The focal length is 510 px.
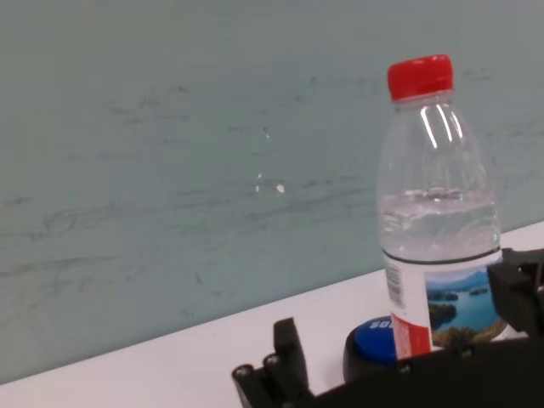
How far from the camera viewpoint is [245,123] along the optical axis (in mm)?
518

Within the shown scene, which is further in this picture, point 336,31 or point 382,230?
point 336,31

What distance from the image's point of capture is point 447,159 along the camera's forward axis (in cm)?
25.9

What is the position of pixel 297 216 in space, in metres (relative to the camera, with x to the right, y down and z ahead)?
(0.022, 0.003, 0.558)

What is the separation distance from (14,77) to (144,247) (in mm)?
185

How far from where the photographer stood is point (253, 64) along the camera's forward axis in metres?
0.511

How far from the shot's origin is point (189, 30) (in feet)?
1.577

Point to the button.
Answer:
[374,339]

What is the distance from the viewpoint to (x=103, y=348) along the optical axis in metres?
0.499

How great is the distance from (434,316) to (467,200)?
62 mm

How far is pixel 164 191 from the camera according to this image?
49.7 cm

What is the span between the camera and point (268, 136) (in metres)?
0.530

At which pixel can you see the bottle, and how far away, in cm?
[438, 229], 25.7 cm

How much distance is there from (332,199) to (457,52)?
23.1 cm

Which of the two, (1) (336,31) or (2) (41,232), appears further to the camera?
(1) (336,31)

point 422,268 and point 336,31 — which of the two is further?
point 336,31

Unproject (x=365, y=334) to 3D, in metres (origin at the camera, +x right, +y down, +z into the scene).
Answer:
(0.064, 0.089, 0.376)

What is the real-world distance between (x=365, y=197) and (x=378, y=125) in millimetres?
83

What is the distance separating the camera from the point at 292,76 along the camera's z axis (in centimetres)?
53.0
